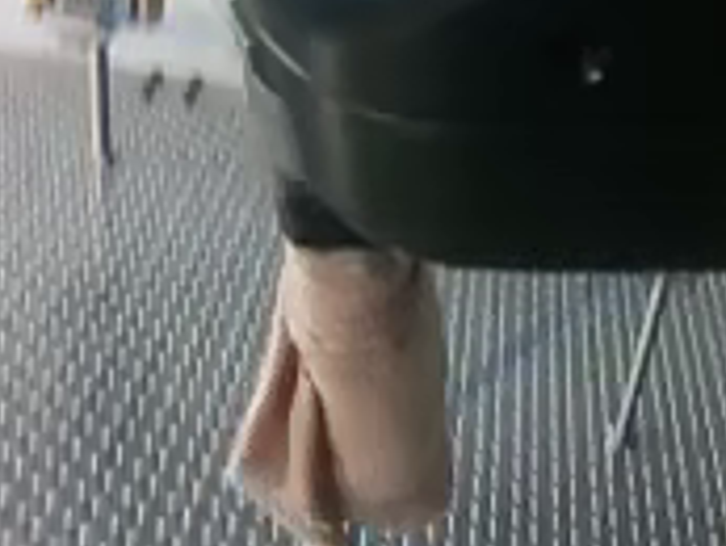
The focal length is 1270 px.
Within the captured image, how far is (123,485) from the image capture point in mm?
615

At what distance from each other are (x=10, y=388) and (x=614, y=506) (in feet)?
1.009

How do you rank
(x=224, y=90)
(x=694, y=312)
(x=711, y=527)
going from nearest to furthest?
(x=711, y=527), (x=694, y=312), (x=224, y=90)

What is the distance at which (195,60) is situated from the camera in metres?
1.155

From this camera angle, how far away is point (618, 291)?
80.7 cm

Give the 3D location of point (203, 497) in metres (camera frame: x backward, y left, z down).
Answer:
(-0.612, 0.075, 0.106)

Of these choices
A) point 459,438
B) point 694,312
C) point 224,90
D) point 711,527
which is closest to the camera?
point 711,527

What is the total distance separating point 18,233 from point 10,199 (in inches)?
1.58

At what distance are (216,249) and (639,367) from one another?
0.939 feet

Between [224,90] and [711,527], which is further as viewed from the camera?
[224,90]

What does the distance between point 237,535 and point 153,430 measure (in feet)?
0.269

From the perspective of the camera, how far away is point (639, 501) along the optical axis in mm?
629

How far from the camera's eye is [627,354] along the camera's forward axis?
74.6 centimetres

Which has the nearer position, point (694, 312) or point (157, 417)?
point (157, 417)

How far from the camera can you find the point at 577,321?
0.771m

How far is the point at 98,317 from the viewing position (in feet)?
2.392

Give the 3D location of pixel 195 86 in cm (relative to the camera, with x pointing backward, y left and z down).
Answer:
(-100.6, 12.4, -13.9)

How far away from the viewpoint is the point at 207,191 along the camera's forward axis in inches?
34.13

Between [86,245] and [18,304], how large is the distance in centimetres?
7.4

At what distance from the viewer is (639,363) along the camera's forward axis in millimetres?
640

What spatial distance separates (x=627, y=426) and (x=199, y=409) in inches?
8.79

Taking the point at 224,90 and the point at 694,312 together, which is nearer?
the point at 694,312

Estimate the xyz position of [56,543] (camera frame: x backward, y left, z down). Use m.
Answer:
(-0.582, 0.135, 0.120)
